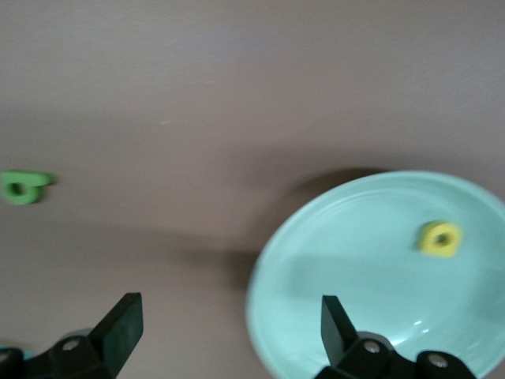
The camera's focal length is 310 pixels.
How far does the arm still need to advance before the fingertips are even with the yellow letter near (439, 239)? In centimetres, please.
5.9 cm

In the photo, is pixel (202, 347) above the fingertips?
no

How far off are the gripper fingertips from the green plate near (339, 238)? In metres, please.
0.099 m

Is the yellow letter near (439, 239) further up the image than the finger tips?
yes

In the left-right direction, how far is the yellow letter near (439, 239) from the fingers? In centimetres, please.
right 14.7 cm

